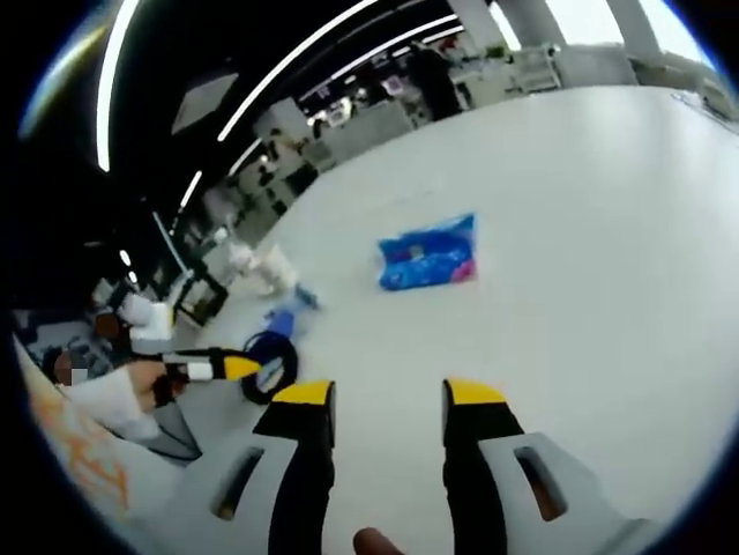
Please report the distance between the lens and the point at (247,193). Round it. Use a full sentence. The range from the camera to the point at (247,193) is 3.99 m.
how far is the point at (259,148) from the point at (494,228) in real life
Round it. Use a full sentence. Measured in 3D, the distance from the point at (494,228) to the point at (259,148) is 4.47 m.
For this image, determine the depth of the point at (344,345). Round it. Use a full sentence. From where the picture was taken, the point at (344,345) is about 0.28 m away.
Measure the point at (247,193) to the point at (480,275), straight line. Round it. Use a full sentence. From the point at (247,193) to the point at (480,275) it is 4.81 m.
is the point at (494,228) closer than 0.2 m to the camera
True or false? False.
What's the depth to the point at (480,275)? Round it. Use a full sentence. The camera sees the point at (480,275) at a depth of 0.24 m.
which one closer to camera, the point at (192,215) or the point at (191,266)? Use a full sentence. Of the point at (192,215) and the point at (191,266), the lower depth value goes to the point at (191,266).
